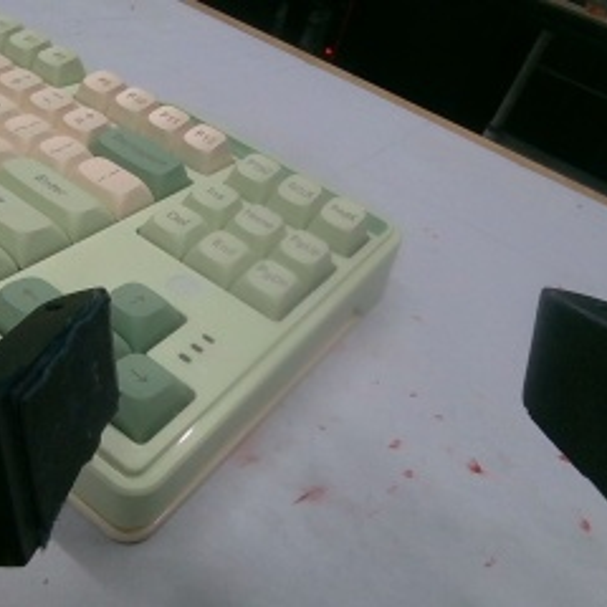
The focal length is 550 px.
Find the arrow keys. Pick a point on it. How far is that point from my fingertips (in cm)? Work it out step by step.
Where the fingertips would meet: pixel (320, 335), depth ~ 11.2 cm
Arrow keys: pixel (147, 342), depth ~ 14.7 cm
Forward = object depth - fingertip depth = 14.7 - 11.2 = 3.5 cm
Right of the fingertips ~ -4.3 cm
Down from the fingertips ~ 0.4 cm
Distance = sqrt(forward**2 + right**2 + down**2) = sqrt(3.5**2 + (-4.3)**2 + 0.4**2) = 5.6 cm
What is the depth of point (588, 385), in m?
0.084
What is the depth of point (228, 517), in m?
0.142
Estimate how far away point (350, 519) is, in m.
0.151
